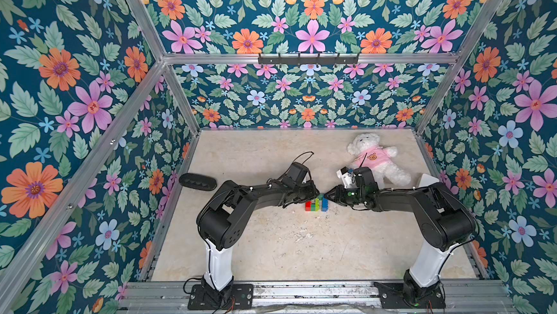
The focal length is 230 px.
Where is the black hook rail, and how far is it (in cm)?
(262, 60), 92.9 cm
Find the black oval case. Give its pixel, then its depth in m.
(200, 182), 0.985 m
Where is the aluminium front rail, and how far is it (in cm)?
(142, 306), 73.9 cm
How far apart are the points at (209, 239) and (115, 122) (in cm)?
47.9
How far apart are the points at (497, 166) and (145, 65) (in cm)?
131.1
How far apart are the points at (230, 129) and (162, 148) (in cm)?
35.5
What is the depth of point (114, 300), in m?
0.73
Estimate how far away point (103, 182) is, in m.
0.70
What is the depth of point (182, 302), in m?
0.74
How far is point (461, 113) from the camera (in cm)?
96.4
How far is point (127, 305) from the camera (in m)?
0.74
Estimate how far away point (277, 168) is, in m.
1.07
